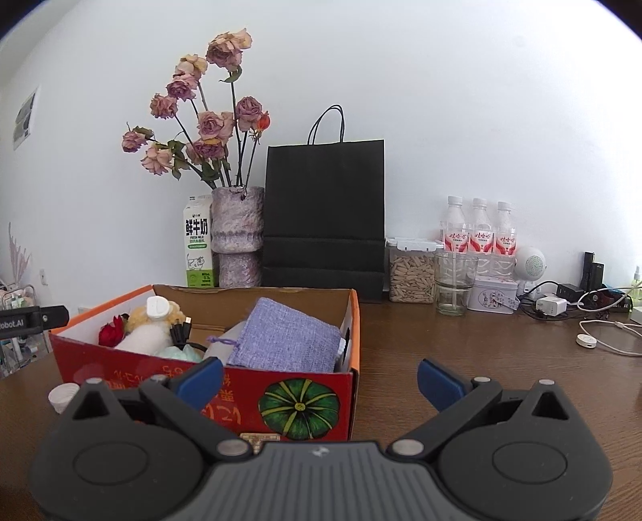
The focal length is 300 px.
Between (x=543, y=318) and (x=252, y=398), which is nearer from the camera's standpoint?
(x=252, y=398)

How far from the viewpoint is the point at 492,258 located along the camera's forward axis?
0.583m

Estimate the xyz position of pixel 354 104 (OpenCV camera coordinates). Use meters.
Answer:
(0.077, -0.438, 0.607)

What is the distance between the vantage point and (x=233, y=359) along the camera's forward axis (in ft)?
0.678

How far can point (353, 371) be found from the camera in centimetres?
19.6

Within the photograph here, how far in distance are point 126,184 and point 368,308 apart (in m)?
0.866

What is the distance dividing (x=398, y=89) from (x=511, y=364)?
62.9 centimetres

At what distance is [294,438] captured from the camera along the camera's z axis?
21.1 centimetres

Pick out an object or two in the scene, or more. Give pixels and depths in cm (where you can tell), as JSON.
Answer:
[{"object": "small white cap", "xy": [63, 396]}, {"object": "purple cloth pouch", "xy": [287, 334], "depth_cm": 27.4}, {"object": "glass", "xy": [455, 282]}, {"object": "milk carton", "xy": [198, 244], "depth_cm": 67.6}, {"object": "black paper bag", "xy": [323, 216], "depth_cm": 58.6}, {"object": "seed jar", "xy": [411, 273], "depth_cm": 57.4}]

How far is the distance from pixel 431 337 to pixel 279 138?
0.571m

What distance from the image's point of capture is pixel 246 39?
379 millimetres

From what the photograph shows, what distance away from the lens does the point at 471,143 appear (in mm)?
571

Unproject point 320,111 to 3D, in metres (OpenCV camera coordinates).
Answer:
(-0.003, -0.429, 0.627)

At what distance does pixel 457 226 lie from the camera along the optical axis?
23.25 inches

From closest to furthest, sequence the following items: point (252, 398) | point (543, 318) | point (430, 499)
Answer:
1. point (430, 499)
2. point (252, 398)
3. point (543, 318)

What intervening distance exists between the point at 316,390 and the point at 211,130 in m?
0.523

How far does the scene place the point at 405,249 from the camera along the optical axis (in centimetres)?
55.7

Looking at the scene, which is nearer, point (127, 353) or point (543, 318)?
point (127, 353)
